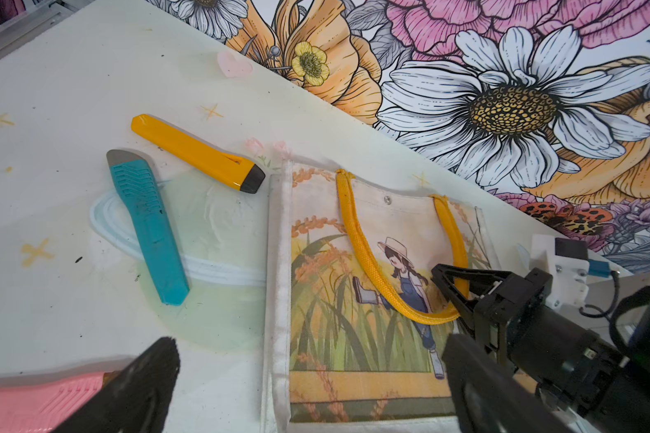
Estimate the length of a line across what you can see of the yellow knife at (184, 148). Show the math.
Actual span ~ 14.8 cm
Opposite edges: (131, 124), (261, 183)
Apparent span = sqrt((261 - 131)**2 + (183 - 124)**2) = 143 px
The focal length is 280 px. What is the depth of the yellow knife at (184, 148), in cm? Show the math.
Distance = focal length * actual span / apparent span = 280 * 14.8 / 143 = 29.0 cm
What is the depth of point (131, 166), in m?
0.268
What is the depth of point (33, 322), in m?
0.207
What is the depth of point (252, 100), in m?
0.382
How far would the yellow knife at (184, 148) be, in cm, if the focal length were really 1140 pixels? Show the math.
Distance = focal length * actual span / apparent span = 1140 * 14.8 / 143 = 118.0 cm
